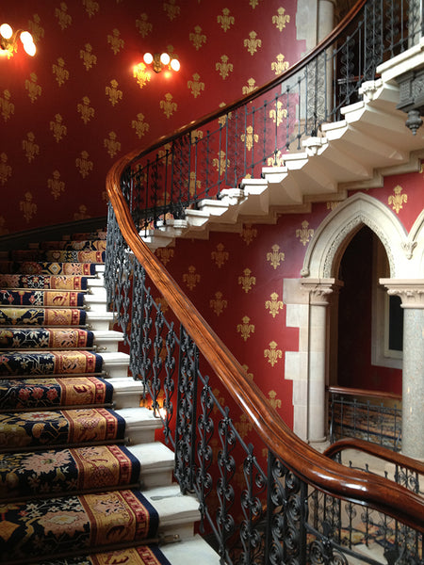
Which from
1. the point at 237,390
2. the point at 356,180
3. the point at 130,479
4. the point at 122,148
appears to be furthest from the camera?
the point at 122,148

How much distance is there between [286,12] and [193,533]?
675cm

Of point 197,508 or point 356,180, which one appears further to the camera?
point 356,180

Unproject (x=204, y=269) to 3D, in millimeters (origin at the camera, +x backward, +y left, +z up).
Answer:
(-6309, 92, 166)

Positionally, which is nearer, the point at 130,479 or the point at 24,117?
the point at 130,479

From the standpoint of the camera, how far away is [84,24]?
21.2 feet

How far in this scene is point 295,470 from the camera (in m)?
1.45

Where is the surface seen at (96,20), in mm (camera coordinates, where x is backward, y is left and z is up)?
(-6598, 1577, 3584)

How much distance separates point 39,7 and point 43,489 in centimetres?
595

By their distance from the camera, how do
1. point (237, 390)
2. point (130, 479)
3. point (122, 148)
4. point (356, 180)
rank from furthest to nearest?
point (122, 148), point (356, 180), point (130, 479), point (237, 390)

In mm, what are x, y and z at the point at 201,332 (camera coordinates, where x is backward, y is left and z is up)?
(-2137, 48, -223)

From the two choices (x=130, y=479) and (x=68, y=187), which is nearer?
(x=130, y=479)

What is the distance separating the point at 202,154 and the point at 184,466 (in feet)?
18.2

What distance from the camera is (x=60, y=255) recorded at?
482cm

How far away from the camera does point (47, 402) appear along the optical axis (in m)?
2.61

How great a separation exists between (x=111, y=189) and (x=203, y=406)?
231 centimetres

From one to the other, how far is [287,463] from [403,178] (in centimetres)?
450

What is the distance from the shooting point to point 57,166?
20.5 feet

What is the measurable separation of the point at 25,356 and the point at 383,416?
596 cm

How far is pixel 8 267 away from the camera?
4.50 m

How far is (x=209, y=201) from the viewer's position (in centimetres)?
529

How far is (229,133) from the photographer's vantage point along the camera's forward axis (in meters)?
7.17

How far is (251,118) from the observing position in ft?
23.1
